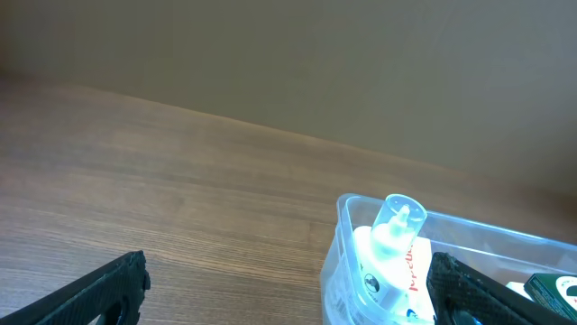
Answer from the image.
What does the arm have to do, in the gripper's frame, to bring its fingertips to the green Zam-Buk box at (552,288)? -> 25.3 cm right / 15.8 cm down / 12.7 cm forward
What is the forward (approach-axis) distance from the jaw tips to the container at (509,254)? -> 16.3 cm
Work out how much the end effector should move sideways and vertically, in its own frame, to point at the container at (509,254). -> 23.4 cm right / 14.9 cm down
